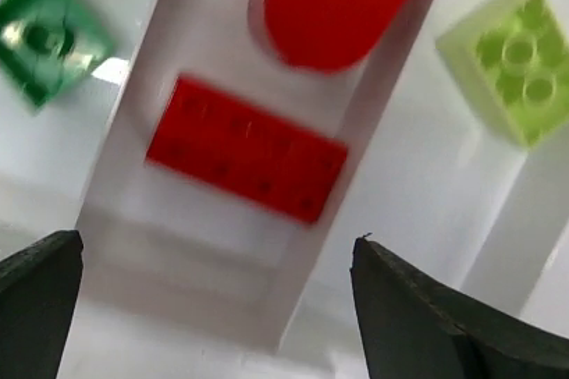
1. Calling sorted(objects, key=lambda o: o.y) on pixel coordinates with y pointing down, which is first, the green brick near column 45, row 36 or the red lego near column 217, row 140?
The green brick
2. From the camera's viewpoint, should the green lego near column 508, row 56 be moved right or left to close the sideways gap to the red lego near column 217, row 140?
Left
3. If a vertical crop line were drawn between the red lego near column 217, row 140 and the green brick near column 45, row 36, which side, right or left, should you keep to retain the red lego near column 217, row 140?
Right
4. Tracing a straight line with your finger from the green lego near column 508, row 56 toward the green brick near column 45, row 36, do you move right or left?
Left
